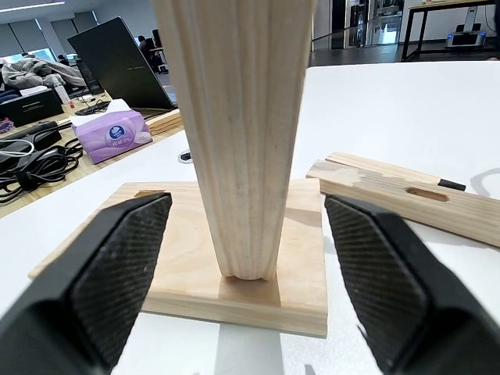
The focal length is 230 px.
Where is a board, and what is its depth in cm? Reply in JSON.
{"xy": [188, 288], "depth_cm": 15.6}
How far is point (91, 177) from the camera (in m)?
0.410
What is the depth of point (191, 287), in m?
0.156
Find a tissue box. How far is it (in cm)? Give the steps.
Location: (108, 134)
Edges: (81, 141), (142, 117)
Apparent size = sqrt((142 - 81)^2 + (141 - 117)^2) = 66 px
True size ≈ 12.0 cm
Depth = focal length * true size / apparent size = 230 * 12.0 / 66 = 41.8 cm
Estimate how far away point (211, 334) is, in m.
0.161
